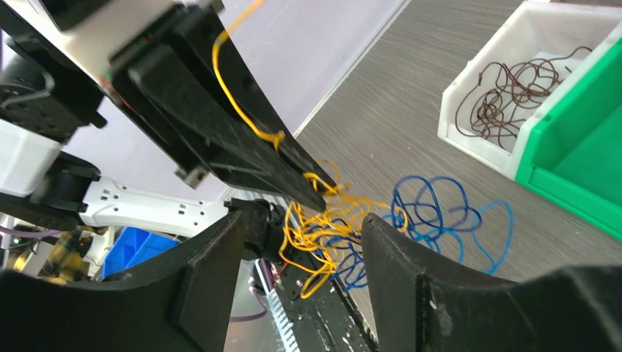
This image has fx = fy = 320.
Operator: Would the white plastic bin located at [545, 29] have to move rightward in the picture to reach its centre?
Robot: No.
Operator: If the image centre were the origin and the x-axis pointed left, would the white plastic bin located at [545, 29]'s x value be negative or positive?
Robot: Negative.
